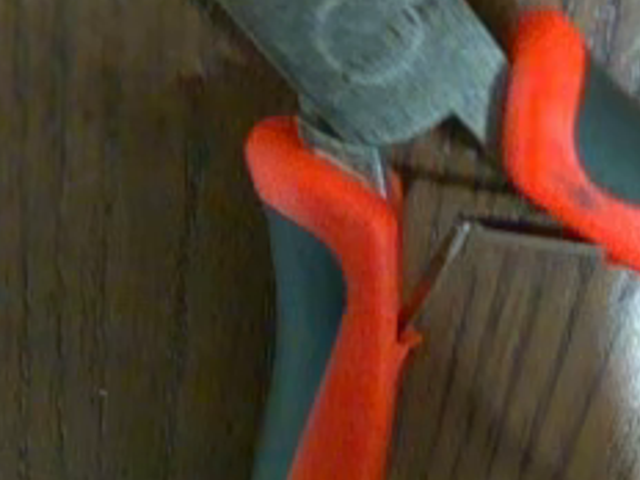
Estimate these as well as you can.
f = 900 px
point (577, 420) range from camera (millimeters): 81
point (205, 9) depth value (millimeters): 72
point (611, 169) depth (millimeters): 66
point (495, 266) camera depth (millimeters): 77
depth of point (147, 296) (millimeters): 82
